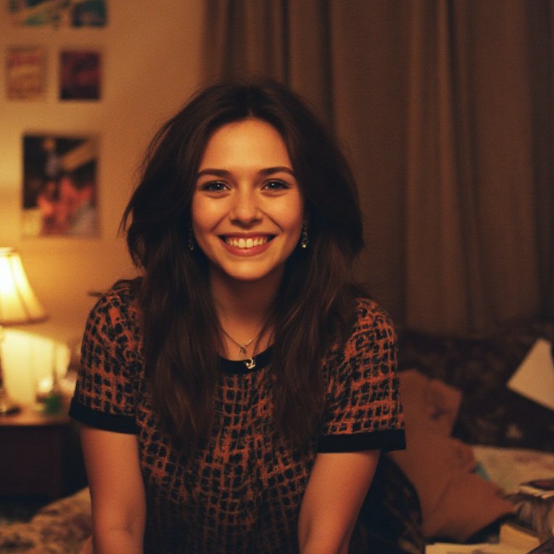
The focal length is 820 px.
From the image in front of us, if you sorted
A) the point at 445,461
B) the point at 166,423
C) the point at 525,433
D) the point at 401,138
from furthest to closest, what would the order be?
1. the point at 401,138
2. the point at 525,433
3. the point at 445,461
4. the point at 166,423

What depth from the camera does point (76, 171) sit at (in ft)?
10.1

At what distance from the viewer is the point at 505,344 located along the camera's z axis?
251cm

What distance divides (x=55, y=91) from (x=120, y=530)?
7.02 feet

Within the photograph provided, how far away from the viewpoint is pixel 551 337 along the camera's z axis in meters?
2.51

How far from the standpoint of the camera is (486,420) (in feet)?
7.97

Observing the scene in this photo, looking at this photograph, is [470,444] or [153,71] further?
[153,71]

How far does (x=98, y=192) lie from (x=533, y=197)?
157 centimetres

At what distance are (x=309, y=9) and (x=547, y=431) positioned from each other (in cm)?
159

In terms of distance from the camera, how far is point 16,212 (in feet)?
10.1

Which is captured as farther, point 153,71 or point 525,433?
point 153,71

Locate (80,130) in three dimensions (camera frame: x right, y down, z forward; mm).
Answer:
(-751, -557, 3095)

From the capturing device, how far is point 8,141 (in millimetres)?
3085

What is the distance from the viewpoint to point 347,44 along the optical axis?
282 centimetres

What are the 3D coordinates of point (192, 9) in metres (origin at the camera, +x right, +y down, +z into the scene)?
(-0.32, -1.01, 3.07)

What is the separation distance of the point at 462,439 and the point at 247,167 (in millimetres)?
1354

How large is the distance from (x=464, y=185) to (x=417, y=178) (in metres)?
0.17

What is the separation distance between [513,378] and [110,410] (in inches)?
56.7

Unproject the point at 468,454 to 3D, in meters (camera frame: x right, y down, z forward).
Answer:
(0.49, 0.46, 2.13)

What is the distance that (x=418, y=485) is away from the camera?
6.47ft

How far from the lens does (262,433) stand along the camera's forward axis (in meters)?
1.44

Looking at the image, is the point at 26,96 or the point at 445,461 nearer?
the point at 445,461

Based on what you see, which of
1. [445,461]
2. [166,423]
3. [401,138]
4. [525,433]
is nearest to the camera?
[166,423]
